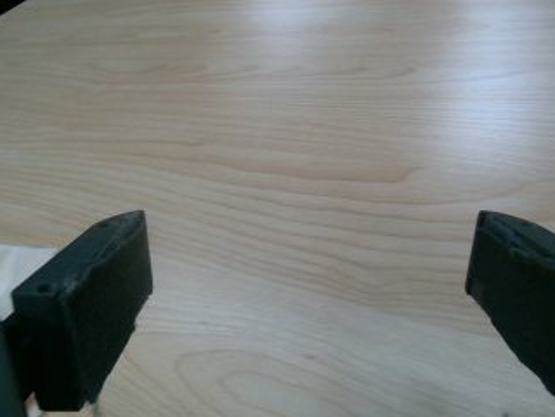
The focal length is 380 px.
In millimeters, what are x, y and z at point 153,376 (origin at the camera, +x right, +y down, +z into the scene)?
(-51, 68, 154)

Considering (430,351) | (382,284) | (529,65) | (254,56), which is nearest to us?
(430,351)

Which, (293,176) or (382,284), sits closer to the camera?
(382,284)

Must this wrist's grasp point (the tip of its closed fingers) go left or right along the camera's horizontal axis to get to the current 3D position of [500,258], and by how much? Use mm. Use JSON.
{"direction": "right", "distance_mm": 40}

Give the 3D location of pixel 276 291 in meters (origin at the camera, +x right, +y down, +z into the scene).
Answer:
(0.000, 0.037, 0.168)

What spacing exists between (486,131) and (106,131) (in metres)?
0.26

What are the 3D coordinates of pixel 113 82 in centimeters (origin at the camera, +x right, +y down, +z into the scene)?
(-14.6, -11.2, 33.4)

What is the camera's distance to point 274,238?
18.7cm

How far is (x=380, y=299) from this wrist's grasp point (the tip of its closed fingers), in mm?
64

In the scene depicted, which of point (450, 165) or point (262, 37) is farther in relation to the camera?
point (262, 37)

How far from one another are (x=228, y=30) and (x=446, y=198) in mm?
274

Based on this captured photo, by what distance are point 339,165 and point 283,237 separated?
0.06 meters

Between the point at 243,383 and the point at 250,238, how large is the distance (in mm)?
69

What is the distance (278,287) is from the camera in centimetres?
16.9

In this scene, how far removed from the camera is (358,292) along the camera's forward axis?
0.16m

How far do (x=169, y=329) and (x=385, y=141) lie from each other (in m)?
0.15

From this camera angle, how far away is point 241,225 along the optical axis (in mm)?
197

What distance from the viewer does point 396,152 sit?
0.21 metres

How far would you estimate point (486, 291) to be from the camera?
89 mm

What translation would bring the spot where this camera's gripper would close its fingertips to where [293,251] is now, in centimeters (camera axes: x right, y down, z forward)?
(-0.1, 1.4, 6.8)

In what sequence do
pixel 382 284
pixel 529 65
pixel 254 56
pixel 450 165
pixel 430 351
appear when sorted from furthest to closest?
pixel 254 56 → pixel 529 65 → pixel 450 165 → pixel 382 284 → pixel 430 351

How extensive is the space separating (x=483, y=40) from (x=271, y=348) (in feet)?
0.84

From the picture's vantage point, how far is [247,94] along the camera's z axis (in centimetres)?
27.8

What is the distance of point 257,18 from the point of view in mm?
366

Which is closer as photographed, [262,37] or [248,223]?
[248,223]

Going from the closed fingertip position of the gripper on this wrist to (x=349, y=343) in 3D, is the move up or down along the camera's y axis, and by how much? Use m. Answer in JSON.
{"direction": "down", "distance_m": 0.046}

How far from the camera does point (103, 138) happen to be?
0.913 feet
